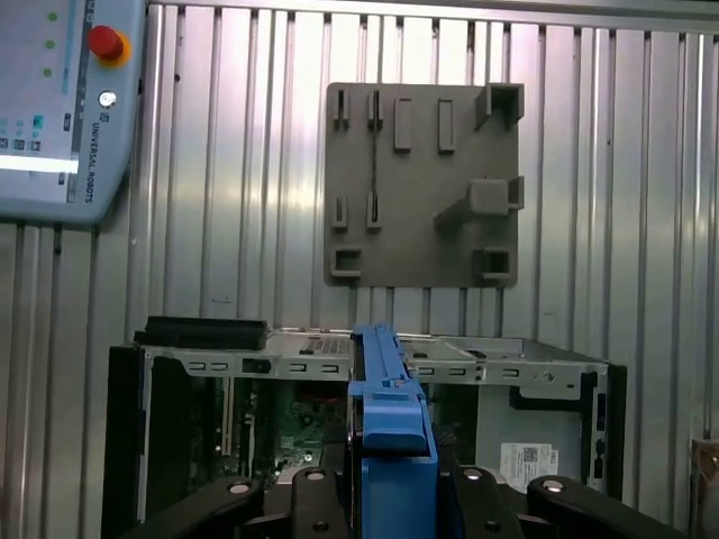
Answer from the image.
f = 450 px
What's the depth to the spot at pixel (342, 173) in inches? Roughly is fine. ~19 in
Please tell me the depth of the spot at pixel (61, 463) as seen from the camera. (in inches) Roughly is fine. ~19 in
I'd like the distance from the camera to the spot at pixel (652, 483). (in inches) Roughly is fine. ~19 in
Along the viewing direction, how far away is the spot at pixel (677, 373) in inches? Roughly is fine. ~19 in
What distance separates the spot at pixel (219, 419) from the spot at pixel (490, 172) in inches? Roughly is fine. ~15 in
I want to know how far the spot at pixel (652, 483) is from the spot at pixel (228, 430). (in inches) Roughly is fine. ~18 in
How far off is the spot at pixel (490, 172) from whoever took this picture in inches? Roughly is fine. ~19 in
